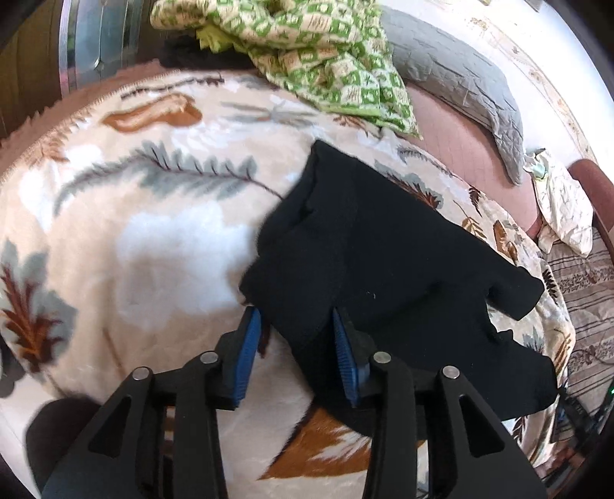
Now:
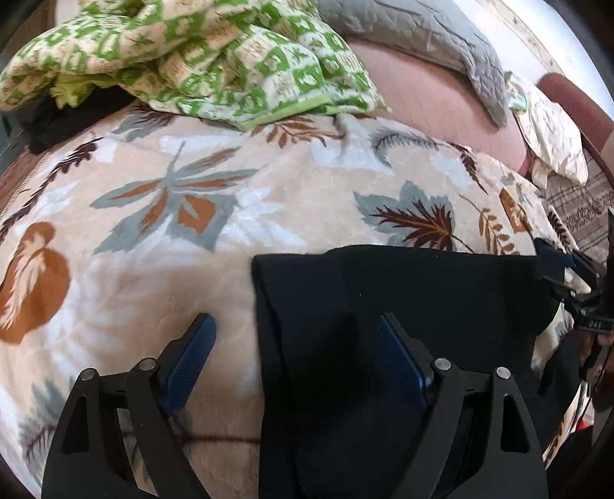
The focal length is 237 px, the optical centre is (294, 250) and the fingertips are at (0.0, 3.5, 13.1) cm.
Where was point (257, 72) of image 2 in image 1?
[340, 81]
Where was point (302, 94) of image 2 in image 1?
[363, 104]
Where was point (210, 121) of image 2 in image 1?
[302, 99]
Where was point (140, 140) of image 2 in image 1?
[256, 90]
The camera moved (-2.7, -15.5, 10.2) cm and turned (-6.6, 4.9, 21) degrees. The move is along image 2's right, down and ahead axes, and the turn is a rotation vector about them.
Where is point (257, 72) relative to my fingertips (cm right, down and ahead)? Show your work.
Match in image 1: (340, 81)
Lens distortion: too large to triangulate
Depth ~ 21.7 cm
Right of the camera ~ -4.4 cm
Down from the camera ~ -20.9 cm
Offset = (right, down, depth) - fingertips = (-4.4, -20.9, 21.7) - (0.0, 3.5, 13.1) = (-4.4, -24.4, 8.6) cm
Would the fingertips close on that exact spot? no
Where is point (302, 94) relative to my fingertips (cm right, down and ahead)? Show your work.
Match in image 1: (363, 104)
Lens distortion: too large to triangulate
Depth ~ 24.7 cm
Right of the camera ~ 1.0 cm
Down from the camera ~ -19.4 cm
Offset = (right, down, depth) - fingertips = (1.0, -19.4, 24.7) - (0.0, 3.5, 13.1) = (1.0, -22.9, 11.6) cm
Would the fingertips close on that exact spot? no
